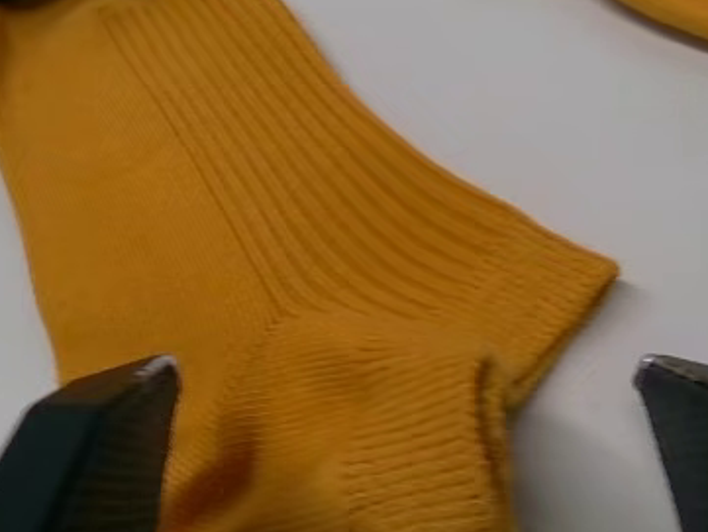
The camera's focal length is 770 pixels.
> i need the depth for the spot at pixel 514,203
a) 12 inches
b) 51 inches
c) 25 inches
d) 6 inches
d)
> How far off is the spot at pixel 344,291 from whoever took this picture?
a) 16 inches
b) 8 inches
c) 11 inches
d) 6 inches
d)
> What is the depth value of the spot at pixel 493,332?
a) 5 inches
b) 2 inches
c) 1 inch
a)
